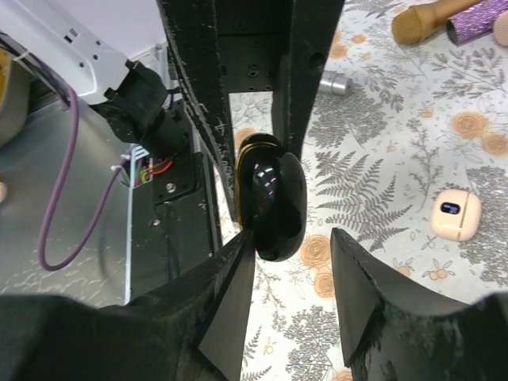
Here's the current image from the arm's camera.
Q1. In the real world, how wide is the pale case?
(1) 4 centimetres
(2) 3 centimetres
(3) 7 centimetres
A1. (1) 4 centimetres

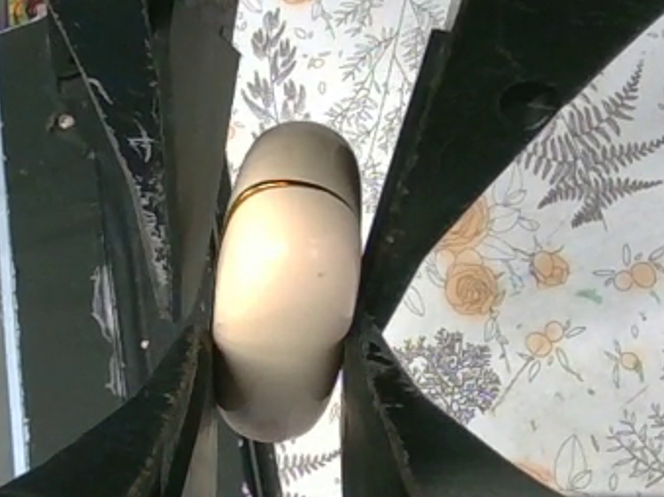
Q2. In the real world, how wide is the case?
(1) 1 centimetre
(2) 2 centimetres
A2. (2) 2 centimetres

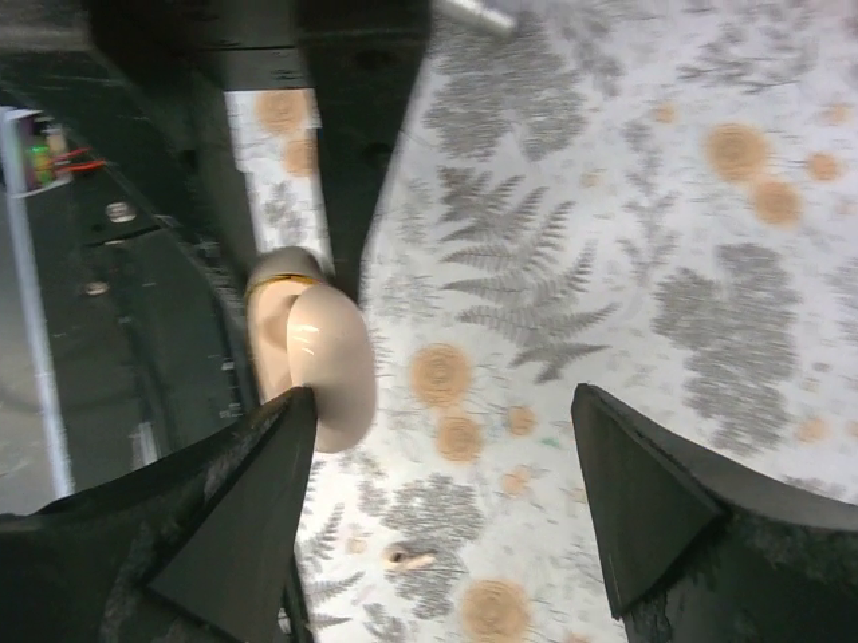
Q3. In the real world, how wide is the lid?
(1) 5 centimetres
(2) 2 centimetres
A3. (2) 2 centimetres

